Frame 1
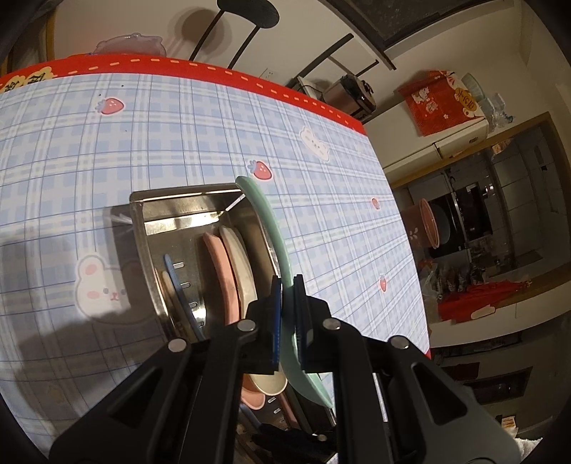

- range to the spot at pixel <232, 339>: 7 centimeters
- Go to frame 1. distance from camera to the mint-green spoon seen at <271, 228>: 12 centimeters
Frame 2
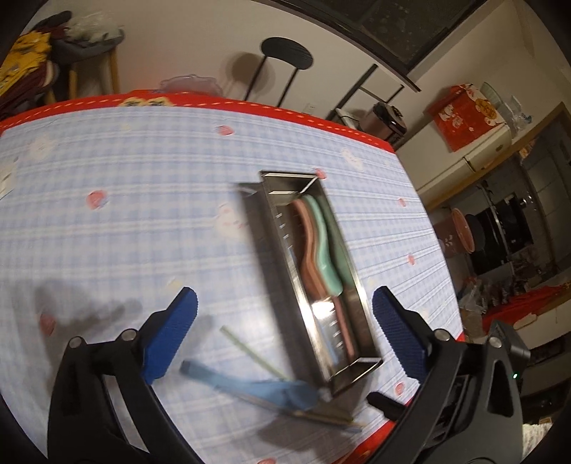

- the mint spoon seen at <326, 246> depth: 30 centimeters
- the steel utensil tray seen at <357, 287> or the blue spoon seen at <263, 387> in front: The blue spoon
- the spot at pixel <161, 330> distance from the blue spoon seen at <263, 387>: 18 centimeters
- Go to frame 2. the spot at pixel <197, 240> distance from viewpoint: 24 centimeters
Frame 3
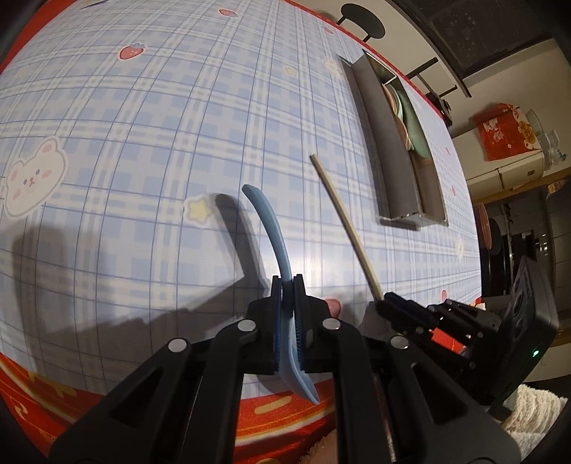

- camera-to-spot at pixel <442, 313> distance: 15 centimeters
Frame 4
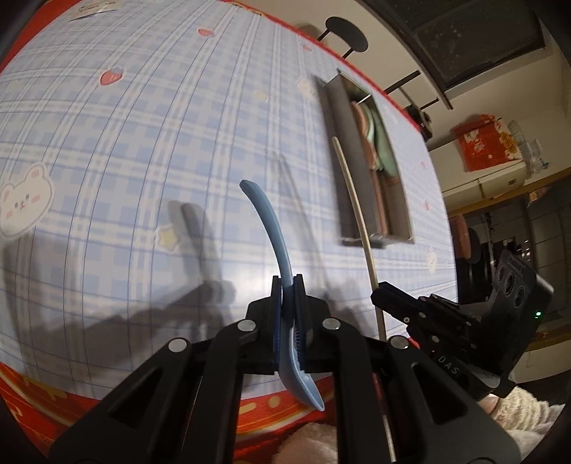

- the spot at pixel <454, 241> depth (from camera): 90 centimeters
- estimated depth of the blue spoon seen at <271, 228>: 12 centimeters
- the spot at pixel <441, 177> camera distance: 154 centimeters
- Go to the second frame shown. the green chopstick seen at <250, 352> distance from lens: 21 centimeters
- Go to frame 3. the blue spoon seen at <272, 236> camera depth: 12 centimeters
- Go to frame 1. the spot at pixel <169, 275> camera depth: 14 centimeters
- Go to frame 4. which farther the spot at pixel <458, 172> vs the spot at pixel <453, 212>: The spot at pixel <453, 212>
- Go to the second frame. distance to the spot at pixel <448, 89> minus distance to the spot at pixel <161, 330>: 113 centimeters
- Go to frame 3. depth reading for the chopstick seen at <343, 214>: 19 centimeters
